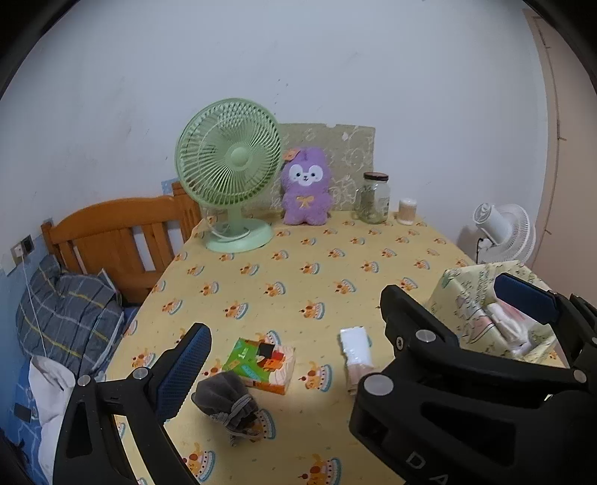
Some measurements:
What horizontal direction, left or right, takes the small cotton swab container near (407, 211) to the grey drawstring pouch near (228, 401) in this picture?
Left.
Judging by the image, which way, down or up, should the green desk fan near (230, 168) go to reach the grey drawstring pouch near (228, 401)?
Down.
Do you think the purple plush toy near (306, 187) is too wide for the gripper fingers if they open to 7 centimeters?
Yes.
